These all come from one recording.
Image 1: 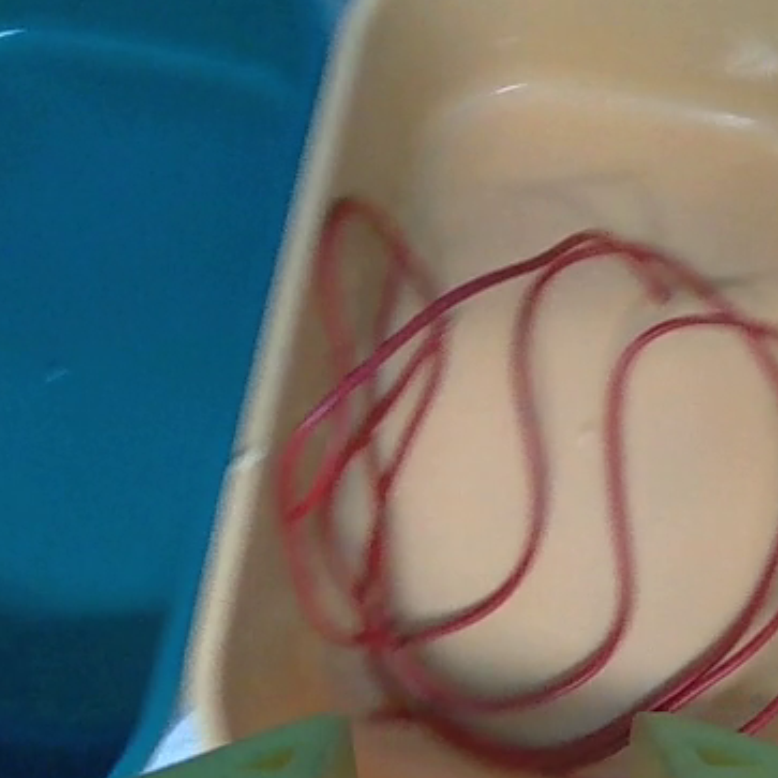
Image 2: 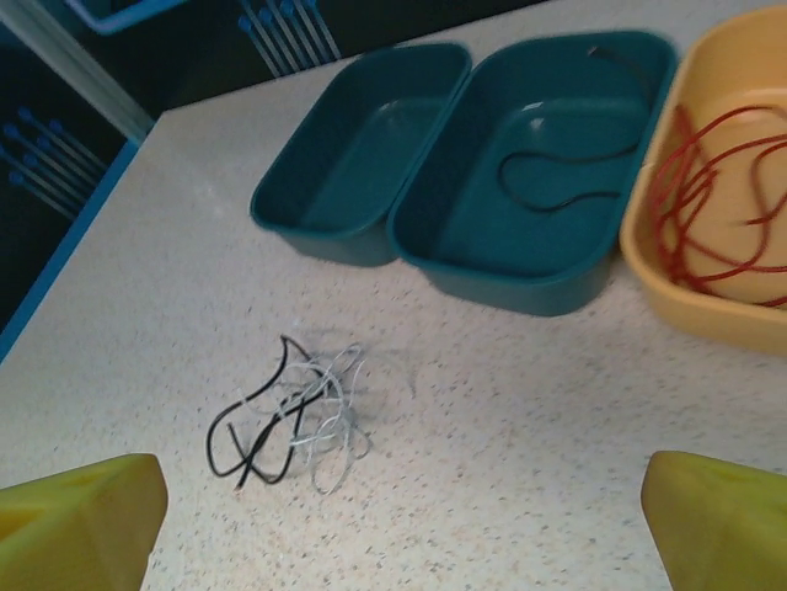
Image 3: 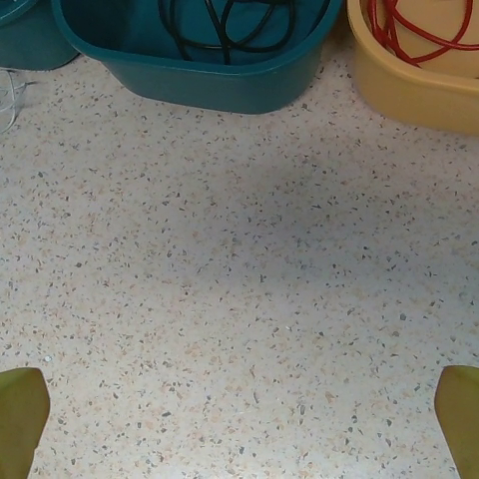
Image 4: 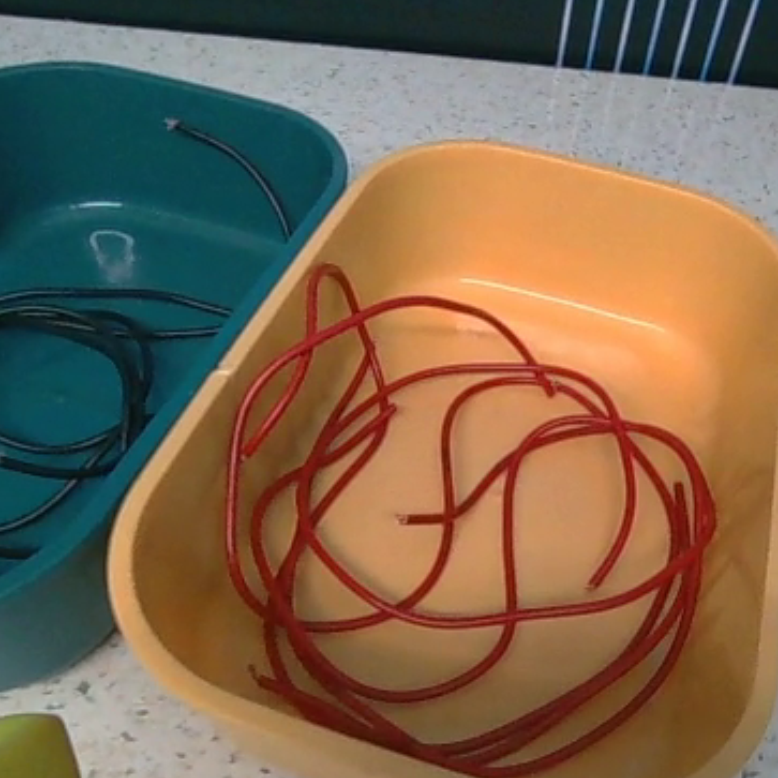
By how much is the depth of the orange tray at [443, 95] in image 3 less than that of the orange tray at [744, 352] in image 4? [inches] 4.9 inches
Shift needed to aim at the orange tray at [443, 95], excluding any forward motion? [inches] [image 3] right: 3.9 inches, up: 2.1 inches
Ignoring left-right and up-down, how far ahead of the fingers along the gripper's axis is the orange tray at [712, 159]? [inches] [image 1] ~8.1 inches
